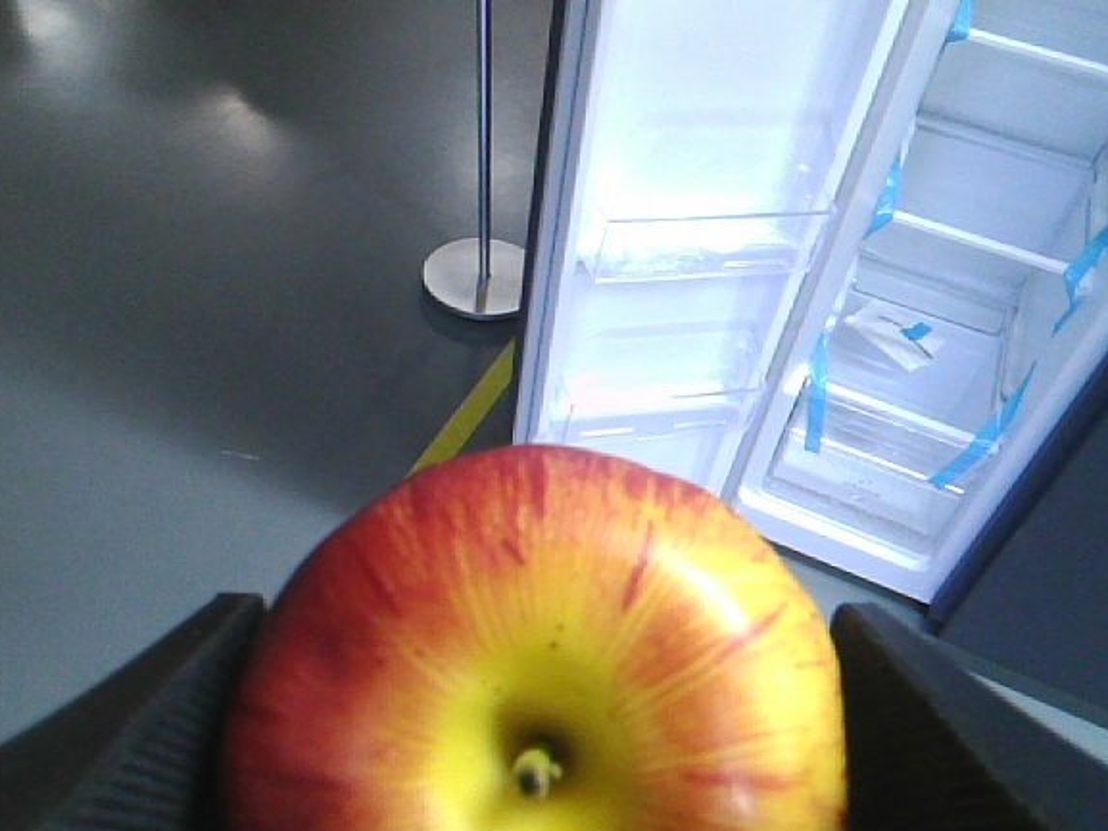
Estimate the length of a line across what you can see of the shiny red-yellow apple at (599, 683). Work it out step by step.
True size ≈ 6.3 cm
Edges: (240, 683), (838, 683)
Size in pixels = 838 − 240 = 598 px
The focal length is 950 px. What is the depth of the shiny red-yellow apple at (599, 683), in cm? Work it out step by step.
Distance = focal length × true size ÷ size in pixels = 950 × 6.3 ÷ 598 = 10.0 cm
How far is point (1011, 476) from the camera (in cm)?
136.1
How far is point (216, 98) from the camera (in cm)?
256.8
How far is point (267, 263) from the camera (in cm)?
209.6
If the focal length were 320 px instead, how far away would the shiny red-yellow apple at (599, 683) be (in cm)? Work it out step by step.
Distance = focal length × true size ÷ size in pixels = 320 × 6.3 ÷ 598 = 3.4 cm
